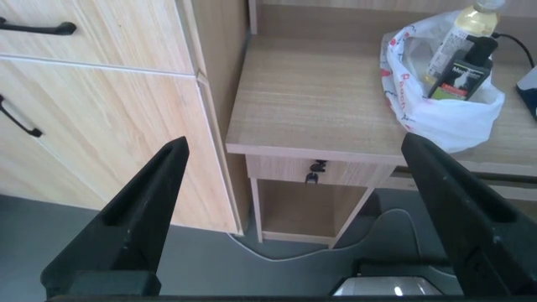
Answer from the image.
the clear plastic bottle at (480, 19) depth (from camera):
18.0 in.
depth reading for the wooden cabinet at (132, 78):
17.3 in.
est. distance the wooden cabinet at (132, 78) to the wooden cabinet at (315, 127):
12.4 in.
